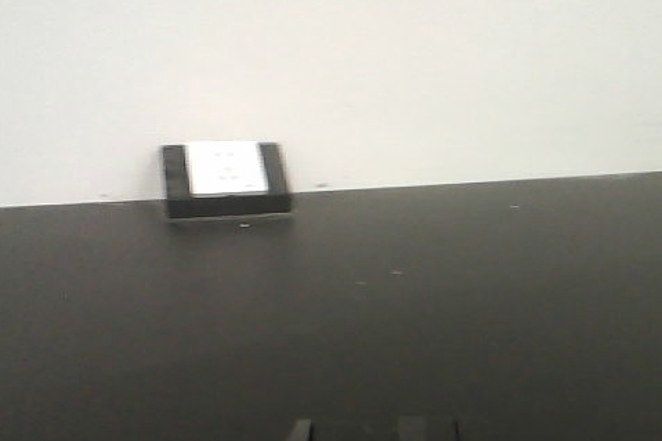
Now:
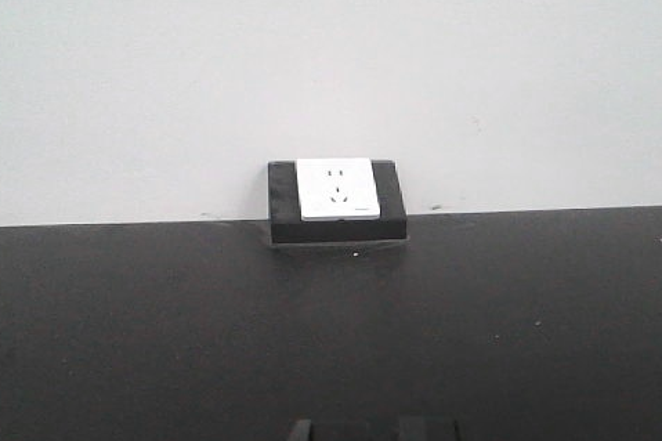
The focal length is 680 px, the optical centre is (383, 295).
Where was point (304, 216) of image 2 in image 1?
[197, 193]
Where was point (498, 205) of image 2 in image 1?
[377, 182]
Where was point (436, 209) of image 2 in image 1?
[321, 187]
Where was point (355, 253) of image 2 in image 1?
[246, 225]
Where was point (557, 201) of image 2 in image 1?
[429, 177]
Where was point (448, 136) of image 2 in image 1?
[328, 120]
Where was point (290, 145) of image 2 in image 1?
[181, 130]
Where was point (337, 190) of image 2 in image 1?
[227, 169]
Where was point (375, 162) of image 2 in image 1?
[263, 144]
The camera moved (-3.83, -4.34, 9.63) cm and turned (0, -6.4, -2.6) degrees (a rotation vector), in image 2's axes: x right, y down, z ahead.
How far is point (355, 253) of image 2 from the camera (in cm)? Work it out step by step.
In image 1: (246, 225)
Lens distortion: small
With the camera's turn undone = (246, 225) rotated by (0, 6.4, 2.6) degrees = (327, 222)
Parallax in y = 222 − 253 = -31 px
Pixels from centre = 222 − 295 = -73 px
Depth = (focal length × move down − pixels from centre × move ahead) ÷ parallax = (680 × (-4.34) − (-73) × 9.63) ÷ (-31) = (-2951.2 − (-702.99)) ÷ (-31) = -2248.21 ÷ (-31) = 72.5 cm
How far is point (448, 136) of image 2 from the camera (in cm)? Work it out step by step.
In image 1: (328, 120)
Lens distortion: small
With the camera's turn undone = (328, 120) rotated by (0, 6.4, 2.6) degrees = (412, 120)
Parallax in x = 412 − 448 = -36 px
Pixels from centre = 412 − 383 = 29 px
Depth = (focal length × move right − pixels from centre × move ahead) ÷ parallax = (680 × (-3.83) − 29 × 9.63) ÷ (-36) = (-2604.4 − 279.27) ÷ (-36) = -2883.67 ÷ (-36) = 80.1 cm
